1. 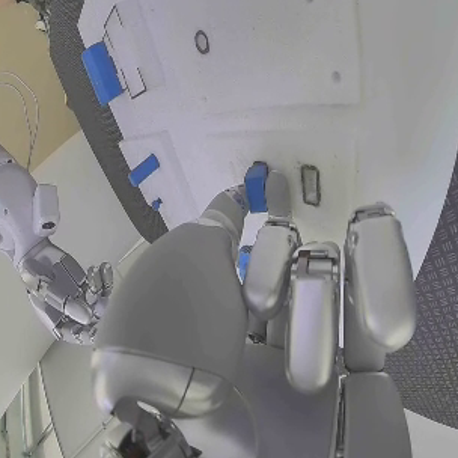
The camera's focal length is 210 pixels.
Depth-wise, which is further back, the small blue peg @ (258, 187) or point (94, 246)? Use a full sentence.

Checking the small blue peg @ (258, 187) against point (94, 246), the farther from the camera turns out to be point (94, 246).

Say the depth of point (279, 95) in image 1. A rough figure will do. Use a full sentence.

The distance from the camera to point (279, 95) in image 1 is 0.10 m.

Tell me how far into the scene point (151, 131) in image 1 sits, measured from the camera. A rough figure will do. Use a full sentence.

The estimated depth of point (151, 131) in image 1 from the camera is 0.22 m.

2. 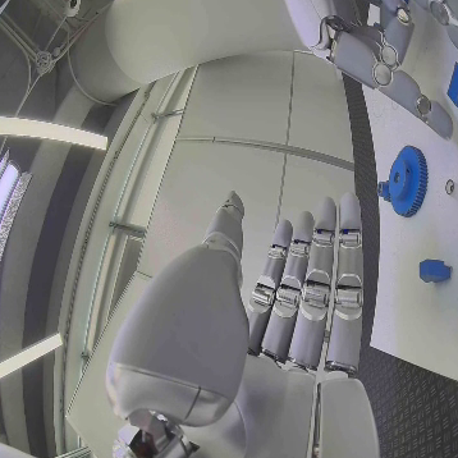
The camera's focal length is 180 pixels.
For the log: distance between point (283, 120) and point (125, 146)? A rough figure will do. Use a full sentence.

The segment joining point (283, 120) and point (125, 146) has a length of 1.76 m.

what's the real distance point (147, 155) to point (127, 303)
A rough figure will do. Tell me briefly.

Point (147, 155) and point (127, 303) sit about 1.52 m from each other.

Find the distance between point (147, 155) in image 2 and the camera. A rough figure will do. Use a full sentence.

Relative to the camera, point (147, 155) in image 2 sits at a depth of 1.95 m.

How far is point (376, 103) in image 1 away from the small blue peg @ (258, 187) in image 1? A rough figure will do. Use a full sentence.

The vector from point (376, 103) in image 1 to the small blue peg @ (258, 187) in image 1 has a length of 0.08 m.

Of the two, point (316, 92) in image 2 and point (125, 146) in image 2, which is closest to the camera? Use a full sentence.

Measured from the camera, the closer of point (316, 92) in image 2 and point (125, 146) in image 2 is point (316, 92) in image 2.

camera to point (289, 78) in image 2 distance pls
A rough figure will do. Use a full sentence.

Point (289, 78) in image 2 has a depth from the camera of 1.25 m.

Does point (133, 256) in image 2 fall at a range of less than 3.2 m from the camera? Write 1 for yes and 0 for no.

1

